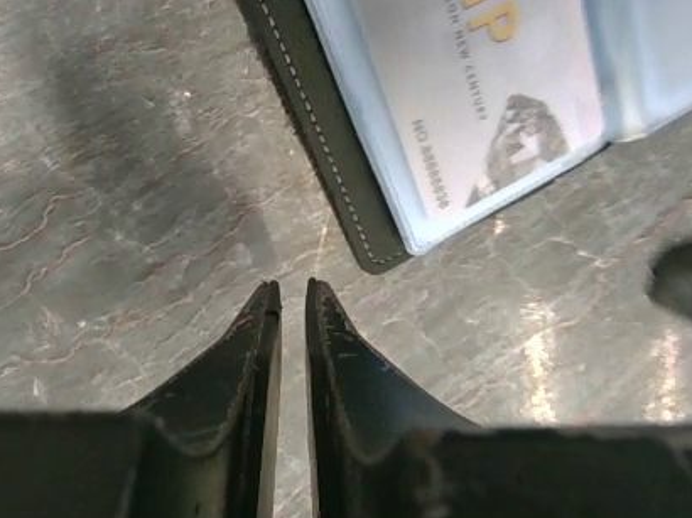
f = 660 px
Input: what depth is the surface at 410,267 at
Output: 0.184 m.
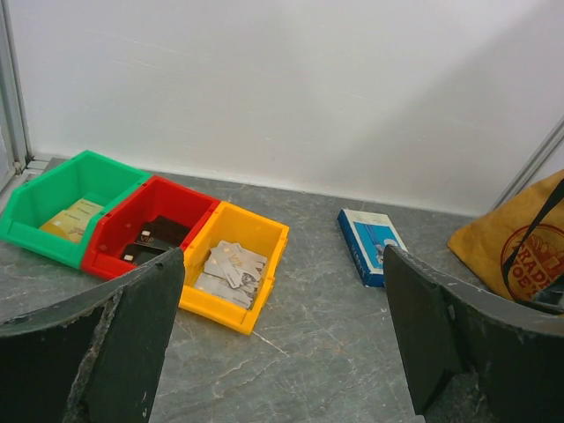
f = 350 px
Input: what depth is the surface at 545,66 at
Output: 0.768 m.
